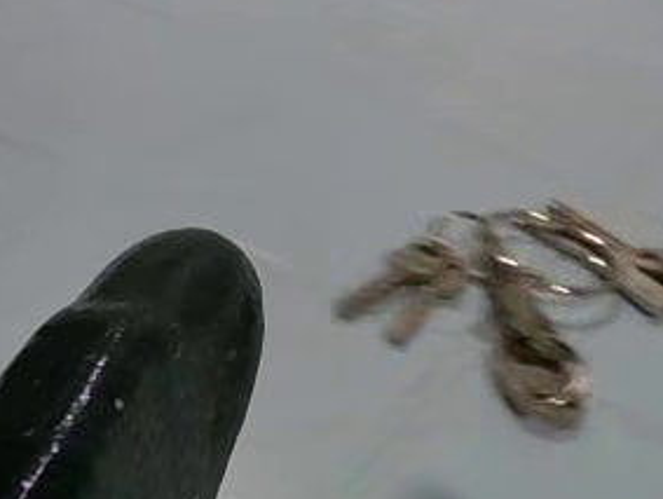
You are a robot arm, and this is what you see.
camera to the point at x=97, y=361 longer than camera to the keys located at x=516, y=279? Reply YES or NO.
NO

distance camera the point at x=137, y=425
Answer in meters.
Maybe 0.073 m.

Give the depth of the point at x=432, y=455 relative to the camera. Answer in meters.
Approximately 0.206 m.

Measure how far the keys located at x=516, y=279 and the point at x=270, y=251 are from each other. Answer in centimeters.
That's roughly 6.7 cm.

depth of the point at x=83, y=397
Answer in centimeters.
The point at x=83, y=397 sits about 7.1 cm away.

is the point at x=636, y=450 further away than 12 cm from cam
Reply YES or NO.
YES

